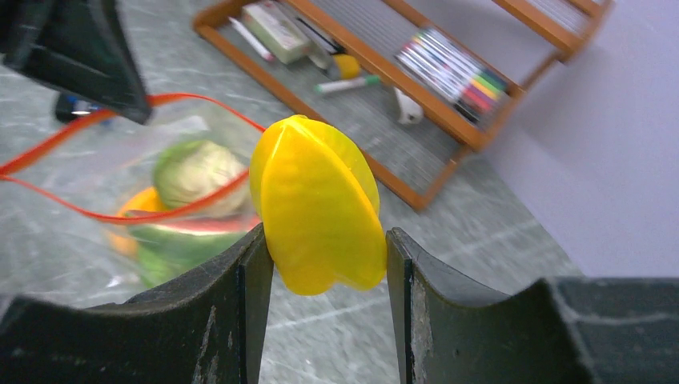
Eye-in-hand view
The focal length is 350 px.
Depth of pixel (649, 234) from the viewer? 48.5 centimeters
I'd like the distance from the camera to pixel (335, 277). 14.0 centimeters
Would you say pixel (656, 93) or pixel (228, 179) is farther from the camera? pixel (656, 93)
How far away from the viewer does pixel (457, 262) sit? 53.8 centimeters
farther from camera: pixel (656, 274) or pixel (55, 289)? pixel (656, 274)
